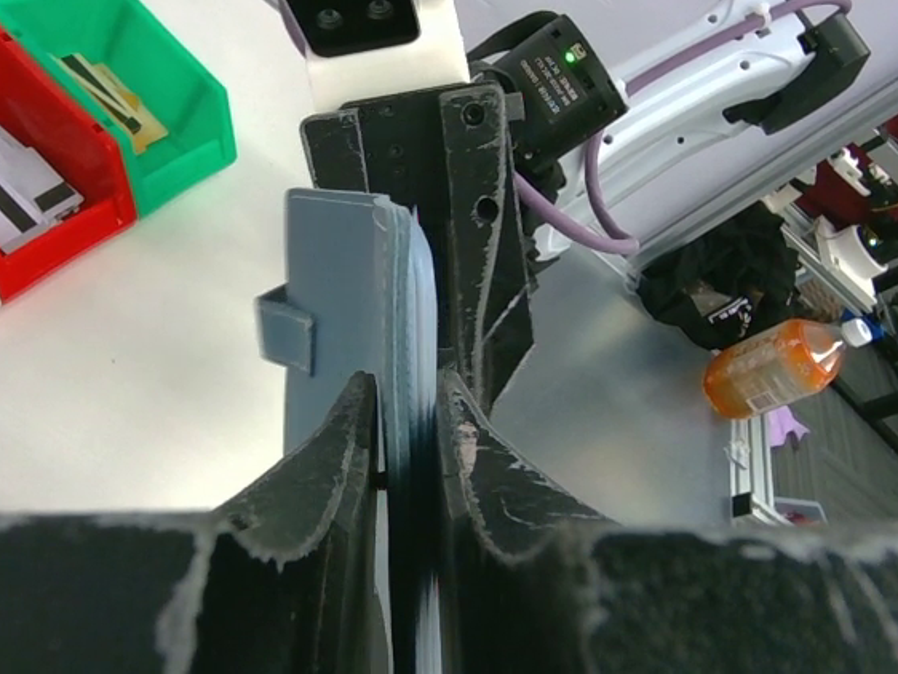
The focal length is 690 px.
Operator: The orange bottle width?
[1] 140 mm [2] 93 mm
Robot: 2
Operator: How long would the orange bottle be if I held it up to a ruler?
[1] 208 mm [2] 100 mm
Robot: 1
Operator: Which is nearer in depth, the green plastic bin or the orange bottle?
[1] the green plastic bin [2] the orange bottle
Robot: 1
